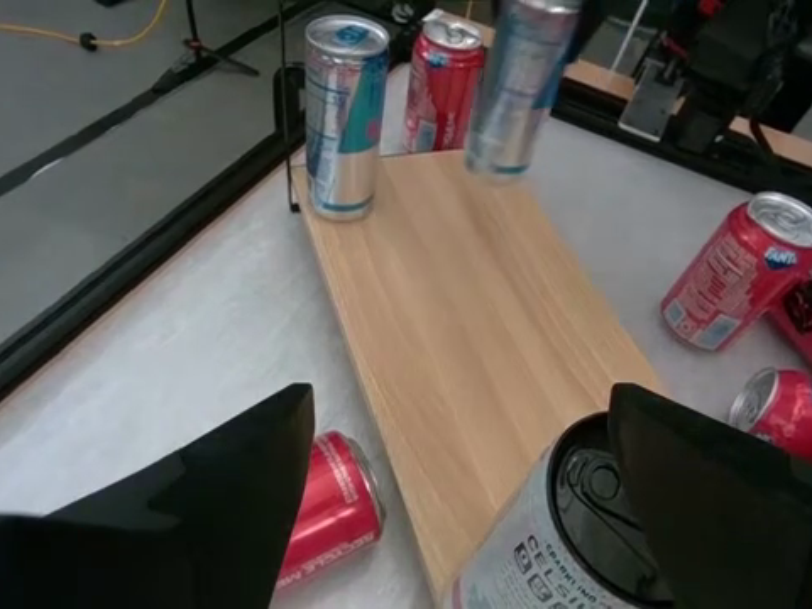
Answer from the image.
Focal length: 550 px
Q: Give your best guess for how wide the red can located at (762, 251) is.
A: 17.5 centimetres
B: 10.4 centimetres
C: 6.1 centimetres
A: C
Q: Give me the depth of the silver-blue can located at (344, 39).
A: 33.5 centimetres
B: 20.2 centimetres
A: A
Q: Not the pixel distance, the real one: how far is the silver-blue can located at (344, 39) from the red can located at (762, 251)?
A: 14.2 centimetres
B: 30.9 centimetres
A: B
